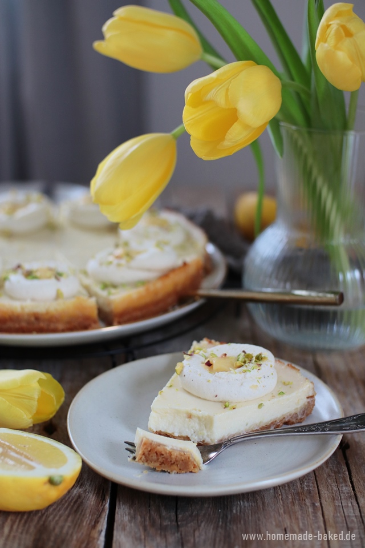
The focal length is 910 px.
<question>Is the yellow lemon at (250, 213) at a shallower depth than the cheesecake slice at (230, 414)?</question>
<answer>no</answer>
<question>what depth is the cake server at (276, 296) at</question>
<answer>69.1 cm</answer>
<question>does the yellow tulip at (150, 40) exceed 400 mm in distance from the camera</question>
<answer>yes</answer>
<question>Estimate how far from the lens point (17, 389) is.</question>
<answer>58.9 cm</answer>
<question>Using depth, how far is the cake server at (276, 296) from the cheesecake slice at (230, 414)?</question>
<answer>15.2 cm</answer>
